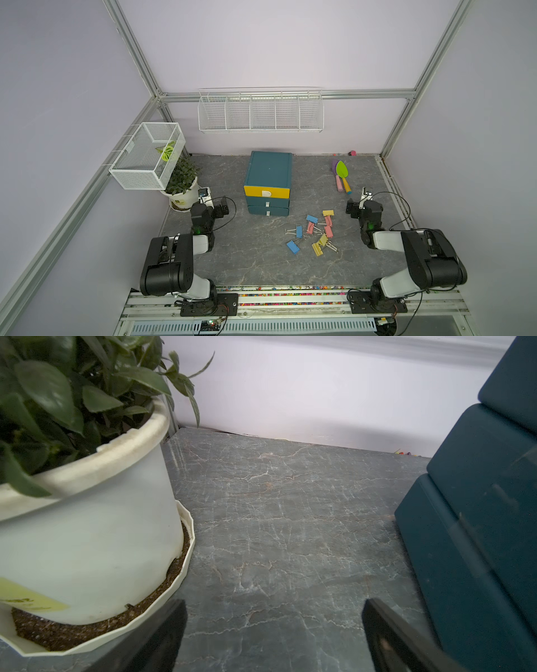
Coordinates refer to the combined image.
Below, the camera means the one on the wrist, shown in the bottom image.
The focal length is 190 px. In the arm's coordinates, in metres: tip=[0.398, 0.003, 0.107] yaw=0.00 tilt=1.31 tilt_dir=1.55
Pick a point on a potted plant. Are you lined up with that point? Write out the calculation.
Potted plant: at (87, 525)
Where the gripper would land if lowered vertically: (262, 655)
Offset right in the picture ~ -0.109 m
Offset up in the picture ~ 0.036 m
Picture right, in the arm's axes = (cos(yaw), sin(yaw)) = (cos(0.00), sin(0.00)) = (1.000, 0.000)
Picture up, in the arm's axes = (-sin(yaw), cos(yaw)) = (0.000, 1.000)
Move = offset right * picture right + offset up * picture up = -0.109 * (1.000, 0.000) + 0.036 * (0.000, 1.000) = (-0.109, 0.036) m
Goal = tip + move = (0.398, 0.003) + (-0.109, 0.036) = (0.289, 0.039) m
Distance to move = sqrt((-0.109)**2 + 0.036**2) = 0.115 m
Lined up (within 0.02 m)? 0.115 >= 0.02, so no
